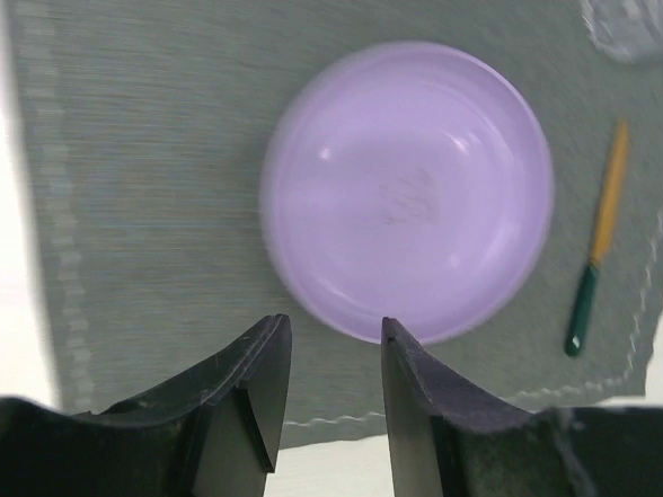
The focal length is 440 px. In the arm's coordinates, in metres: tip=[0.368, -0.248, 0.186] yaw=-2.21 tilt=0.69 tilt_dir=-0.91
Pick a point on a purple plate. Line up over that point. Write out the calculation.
Purple plate: pixel (406, 197)
Spot straight below the gripper: (294, 247)
Gap right in the picture ≈ 0.081 m
Gap up in the picture ≈ 0.032 m
Picture right, in the arm's axes = (cos(yaw), sin(yaw)) = (cos(-2.21), sin(-2.21)) = (-0.597, -0.803)
Picture up, in the arm's axes = (-sin(yaw), cos(yaw)) = (0.803, -0.597)
Move = gap right × picture right + gap up × picture up = 0.081 × (-0.597, -0.803) + 0.032 × (0.803, -0.597) = (-0.023, -0.084) m
Goal = tip + move = (0.368, -0.248) + (-0.023, -0.084) = (0.345, -0.332) m
Distance to move = √((-0.023)² + (-0.084)²) = 0.087 m
Lined up to begin with (within 0.02 m)? 0.087 ≥ 0.02, so no
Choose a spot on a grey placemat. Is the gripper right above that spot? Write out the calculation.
Grey placemat: pixel (153, 100)
Spot straight below the gripper: (294, 247)
Gap right in the picture ≈ -0.084 m
Gap up in the picture ≈ 0.092 m
Picture right, in the arm's axes = (cos(yaw), sin(yaw)) = (cos(-2.21), sin(-2.21)) = (-0.597, -0.803)
Picture up, in the arm's axes = (-sin(yaw), cos(yaw)) = (0.803, -0.597)
Move = gap right × picture right + gap up × picture up = -0.084 × (-0.597, -0.803) + 0.092 × (0.803, -0.597) = (0.124, 0.013) m
Goal = tip + move = (0.368, -0.248) + (0.124, 0.013) = (0.492, -0.235) m
Distance to move = √(0.124² + 0.013²) = 0.125 m
Lined up (within 0.02 m)? 0.125 ≥ 0.02, so no
